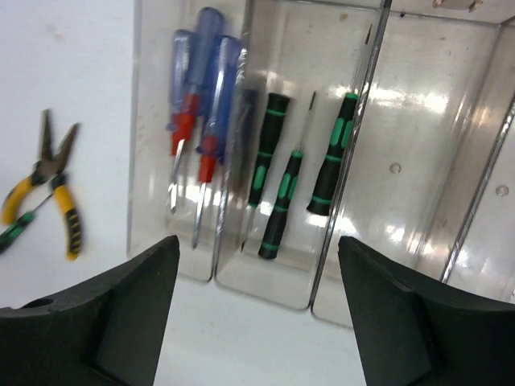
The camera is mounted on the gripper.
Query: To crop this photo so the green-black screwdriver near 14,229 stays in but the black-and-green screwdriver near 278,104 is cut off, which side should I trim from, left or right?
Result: right
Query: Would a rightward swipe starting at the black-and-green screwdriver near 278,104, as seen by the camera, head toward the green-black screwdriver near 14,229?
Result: no
